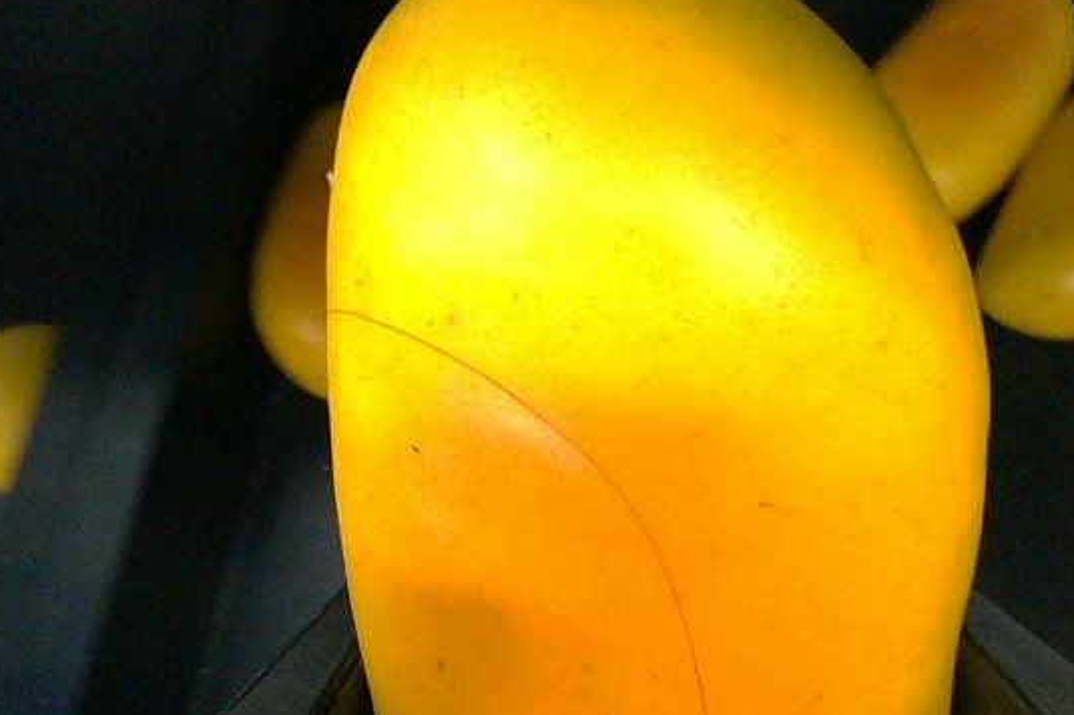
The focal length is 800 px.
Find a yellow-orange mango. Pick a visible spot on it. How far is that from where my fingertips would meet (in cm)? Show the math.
Where the fingertips would meet: pixel (629, 563), depth ≈ 10.0 cm
Yellow-orange mango: pixel (647, 394), depth ≈ 6.1 cm
Ahead = object depth - fingertip depth = 6.1 - 10.0 = -3.9 cm
Right of the fingertips ≈ -0.2 cm
Down from the fingertips ≈ -2.2 cm
Straight-line distance = sqrt(ahead^2 + right^2 + down^2) = sqrt((-3.9)^2 + (-0.2)^2 + (-2.2)^2) = 4.5 cm
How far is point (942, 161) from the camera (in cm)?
26.8
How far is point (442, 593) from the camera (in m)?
0.066
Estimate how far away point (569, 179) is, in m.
0.061
